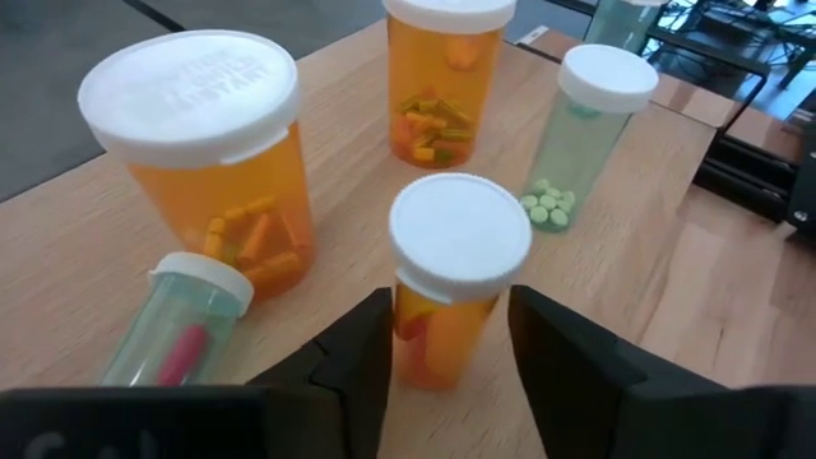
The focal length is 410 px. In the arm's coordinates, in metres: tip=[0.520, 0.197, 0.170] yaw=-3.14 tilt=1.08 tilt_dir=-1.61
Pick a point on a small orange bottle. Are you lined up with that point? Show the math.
Small orange bottle: pixel (453, 296)
Spot straight below the gripper: (450, 305)
Offset right in the image ≈ -0.005 m
Offset up in the image ≈ -0.018 m (measured parallel to the ground, though from here the point appears above the landing spot)
Image right, in the arm's axes = (cos(yaw), sin(yaw)) = (cos(-3.14), sin(-3.14)) = (-1.000, -0.002)
Image up, in the arm's axes = (-sin(yaw), cos(yaw)) = (0.002, -1.000)
Move = offset right * image right + offset up * image up = -0.005 * (-1.000, -0.002) + (-0.018) * (0.002, -1.000) = (0.005, 0.018) m
New position = tip + move = (0.520, 0.197) + (0.005, 0.018) = (0.525, 0.215) m
Length of the move = sqrt(0.005^2 + 0.018^2) = 0.019 m
Lined up (within 0.02 m)? 0.019 < 0.02, so yes
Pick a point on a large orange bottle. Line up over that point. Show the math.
Large orange bottle: pixel (205, 153)
Spot straight below the gripper: (450, 305)
Offset right in the image ≈ -0.054 m
Offset up in the image ≈ 0.008 m
Image right, in the arm's axes = (cos(yaw), sin(yaw)) = (cos(-3.14), sin(-3.14)) = (-1.000, -0.002)
Image up, in the arm's axes = (-sin(yaw), cos(yaw)) = (0.002, -1.000)
Move = offset right * image right + offset up * image up = -0.054 * (-1.000, -0.002) + 0.008 * (0.002, -1.000) = (0.054, -0.008) m
New position = tip + move = (0.520, 0.197) + (0.054, -0.008) = (0.574, 0.189) m
Length of the move = sqrt(0.054^2 + (-0.008)^2) = 0.055 m
Already lined up (within 0.02 m)? 0.055 >= 0.02, so no
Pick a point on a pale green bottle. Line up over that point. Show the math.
Pale green bottle: pixel (580, 133)
Spot straight below the gripper: (450, 305)
Offset right in the image ≈ 0.039 m
Offset up in the image ≈ 0.047 m
Image right, in the arm's axes = (cos(yaw), sin(yaw)) = (cos(-3.14), sin(-3.14)) = (-1.000, -0.002)
Image up, in the arm's axes = (-sin(yaw), cos(yaw)) = (0.002, -1.000)
Move = offset right * image right + offset up * image up = 0.039 * (-1.000, -0.002) + 0.047 * (0.002, -1.000) = (-0.039, -0.047) m
New position = tip + move = (0.520, 0.197) + (-0.039, -0.047) = (0.481, 0.150) m
Length of the move = sqrt((-0.039)^2 + (-0.047)^2) = 0.061 m
Already lined up (within 0.02 m)? 0.061 >= 0.02, so no
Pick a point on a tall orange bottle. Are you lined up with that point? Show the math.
Tall orange bottle: pixel (446, 77)
Spot straight below the gripper: (450, 305)
Offset right in the image ≈ 0.000 m
Offset up in the image ≈ 0.076 m
Image right, in the arm's axes = (cos(yaw), sin(yaw)) = (cos(-3.14), sin(-3.14)) = (-1.000, -0.002)
Image up, in the arm's axes = (-sin(yaw), cos(yaw)) = (0.002, -1.000)
Move = offset right * image right + offset up * image up = 0.000 * (-1.000, -0.002) + 0.076 * (0.002, -1.000) = (0.000, -0.076) m
New position = tip + move = (0.520, 0.197) + (0.000, -0.076) = (0.520, 0.121) m
Length of the move = sqrt(0.000^2 + (-0.076)^2) = 0.076 m
Lined up (within 0.02 m)? 0.076 >= 0.02, so no
